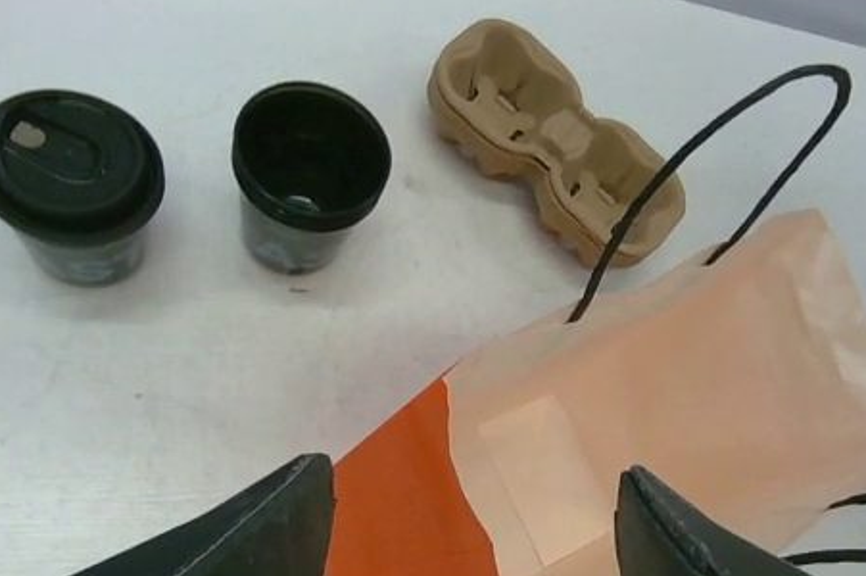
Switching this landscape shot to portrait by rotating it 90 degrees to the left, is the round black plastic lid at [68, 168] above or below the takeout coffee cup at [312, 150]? Below
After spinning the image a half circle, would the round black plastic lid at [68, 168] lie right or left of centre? Right
